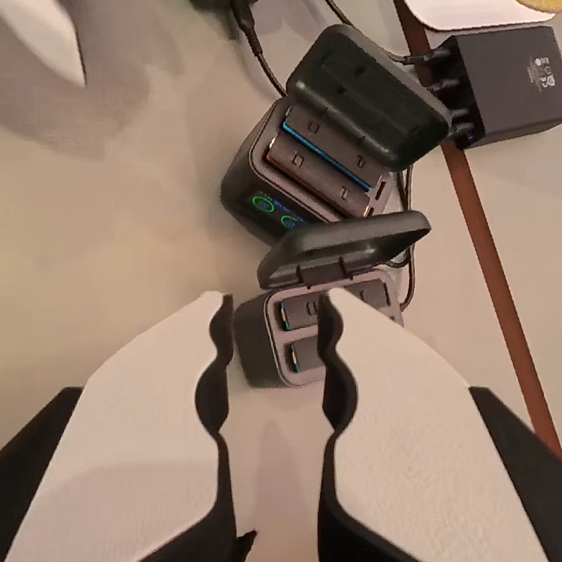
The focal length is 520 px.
dist the black power hub at (515, 88) to the point at (141, 224):
273 mm.
dist the point at (354, 457) to the point at (394, 178):
291 mm.
dist the point at (60, 472) to the point at (2, 139):
225 mm.
